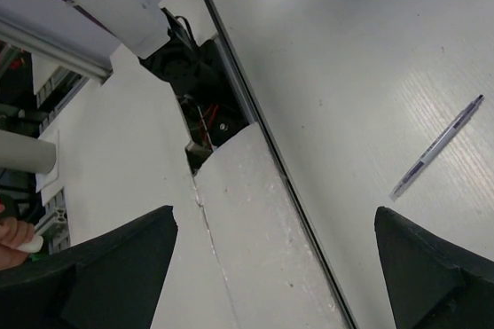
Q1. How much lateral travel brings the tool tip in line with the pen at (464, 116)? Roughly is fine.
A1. 0.19 m right

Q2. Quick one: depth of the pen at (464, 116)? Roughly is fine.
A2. Roughly 0.37 m

